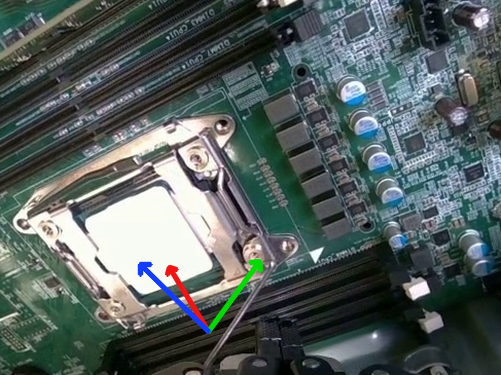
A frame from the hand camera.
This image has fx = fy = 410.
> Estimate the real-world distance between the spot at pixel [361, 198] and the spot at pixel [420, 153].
In the real scene, the spot at pixel [361, 198] and the spot at pixel [420, 153] are separated by 26 mm, point to point.
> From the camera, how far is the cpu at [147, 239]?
From the viewpoint of this photo, the cpu at [147, 239] is 157 mm away.
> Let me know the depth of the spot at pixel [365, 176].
Along the camera's viewing axis, the spot at pixel [365, 176] is 152 mm out.
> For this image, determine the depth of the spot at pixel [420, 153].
From the lens, the spot at pixel [420, 153] is about 147 mm away.
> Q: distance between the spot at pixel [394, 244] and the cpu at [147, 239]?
The direct distance between the spot at pixel [394, 244] and the cpu at [147, 239] works out to 95 mm.
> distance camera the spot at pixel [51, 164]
The depth at the spot at pixel [51, 164] is 152 mm.
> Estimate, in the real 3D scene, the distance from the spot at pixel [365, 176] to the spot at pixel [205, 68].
The actual distance between the spot at pixel [365, 176] and the spot at pixel [205, 68] is close to 70 mm.
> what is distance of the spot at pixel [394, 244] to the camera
In camera coordinates, the spot at pixel [394, 244] has a depth of 155 mm.
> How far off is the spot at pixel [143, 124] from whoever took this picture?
Looking through the camera, the spot at pixel [143, 124] is about 144 mm away.
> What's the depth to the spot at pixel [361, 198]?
The depth of the spot at pixel [361, 198] is 156 mm.
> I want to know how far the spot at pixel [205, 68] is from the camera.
The spot at pixel [205, 68] sits 134 mm from the camera.
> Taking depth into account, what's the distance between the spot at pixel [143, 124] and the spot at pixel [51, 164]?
The vector from the spot at pixel [143, 124] to the spot at pixel [51, 164] has a length of 40 mm.
